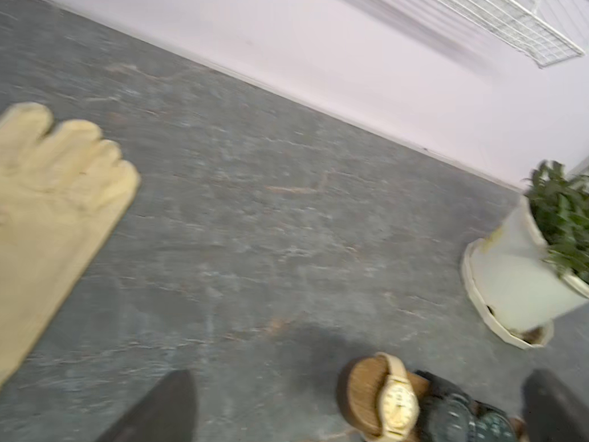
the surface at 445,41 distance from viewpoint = 0.589 m
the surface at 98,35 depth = 0.520 m
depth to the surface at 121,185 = 0.405 m
